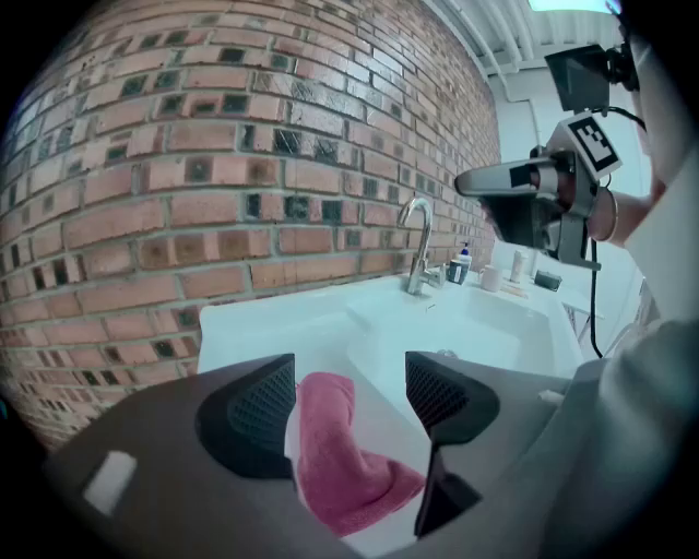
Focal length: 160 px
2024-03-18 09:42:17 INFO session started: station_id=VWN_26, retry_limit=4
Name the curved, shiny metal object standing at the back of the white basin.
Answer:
A faucet.
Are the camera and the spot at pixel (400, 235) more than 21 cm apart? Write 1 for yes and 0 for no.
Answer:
1
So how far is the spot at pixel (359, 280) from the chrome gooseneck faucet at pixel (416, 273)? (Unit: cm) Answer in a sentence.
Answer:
distance from the spot at pixel (359, 280) to the chrome gooseneck faucet at pixel (416, 273) is roughly 16.3 cm
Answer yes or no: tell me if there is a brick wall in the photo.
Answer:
Yes, there is.
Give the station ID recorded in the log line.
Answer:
The station ID is VWN_26.
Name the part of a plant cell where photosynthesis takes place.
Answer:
Photosynthesis takes place in the chloroplasts.
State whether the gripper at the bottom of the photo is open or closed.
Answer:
The gripper is open.
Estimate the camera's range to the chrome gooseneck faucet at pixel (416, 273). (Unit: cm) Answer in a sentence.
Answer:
From the lens, the chrome gooseneck faucet at pixel (416, 273) is about 44.4 cm away.
